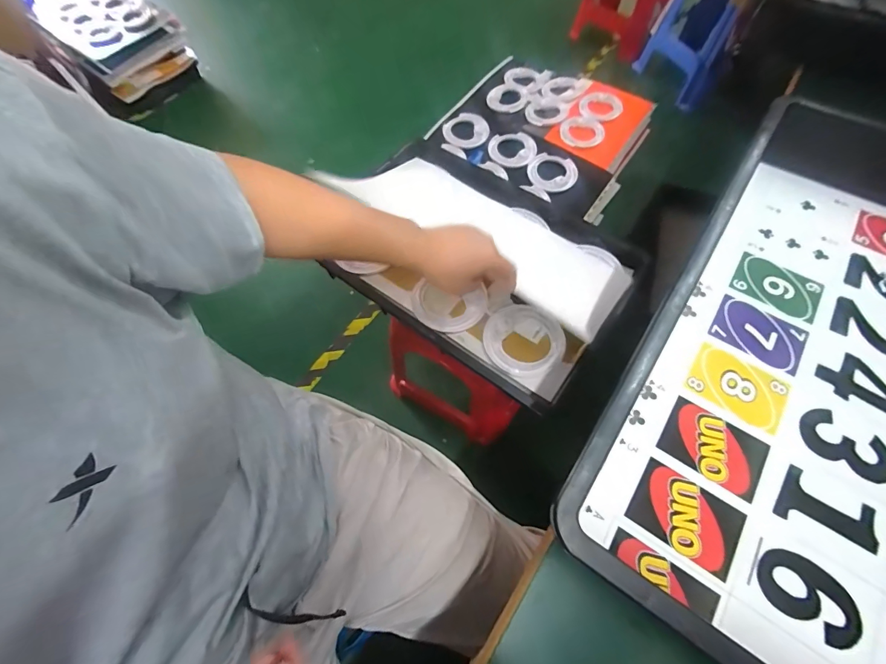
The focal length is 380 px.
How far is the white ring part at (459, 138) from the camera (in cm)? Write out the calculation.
Endpoints: (441, 130), (490, 130)
True size: about 14.7 cm
Size in pixels = 490 - 441 = 49 px
Depth = focal length * true size / size in pixels = 380 * 14.7 / 49 = 114.0 cm
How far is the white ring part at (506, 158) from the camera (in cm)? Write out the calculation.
Endpoints: (487, 150), (537, 150)
True size: about 14.5 cm
Size in pixels = 537 - 487 = 50 px
Depth = focal length * true size / size in pixels = 380 * 14.5 / 50 = 110.2 cm
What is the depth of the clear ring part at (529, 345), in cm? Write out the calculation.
Endpoints: (482, 340), (566, 340)
True size: about 14.2 cm
Size in pixels = 566 - 482 = 84 px
Depth = focal length * true size / size in pixels = 380 * 14.2 / 84 = 64.2 cm
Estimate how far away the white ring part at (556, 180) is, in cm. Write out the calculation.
Endpoints: (526, 172), (578, 172)
True size: about 14.6 cm
Size in pixels = 578 - 526 = 52 px
Depth = focal length * true size / size in pixels = 380 * 14.6 / 52 = 106.7 cm
